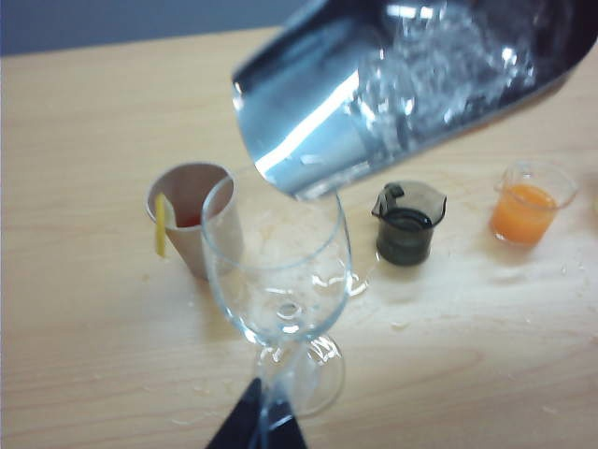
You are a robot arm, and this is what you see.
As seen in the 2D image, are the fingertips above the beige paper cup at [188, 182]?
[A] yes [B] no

[B]

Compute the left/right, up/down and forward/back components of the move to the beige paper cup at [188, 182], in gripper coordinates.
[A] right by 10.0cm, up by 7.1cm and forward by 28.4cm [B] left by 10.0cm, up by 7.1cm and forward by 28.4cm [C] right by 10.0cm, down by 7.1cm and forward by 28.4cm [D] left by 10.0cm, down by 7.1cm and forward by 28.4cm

[D]

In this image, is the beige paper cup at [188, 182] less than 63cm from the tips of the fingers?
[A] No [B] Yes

[B]

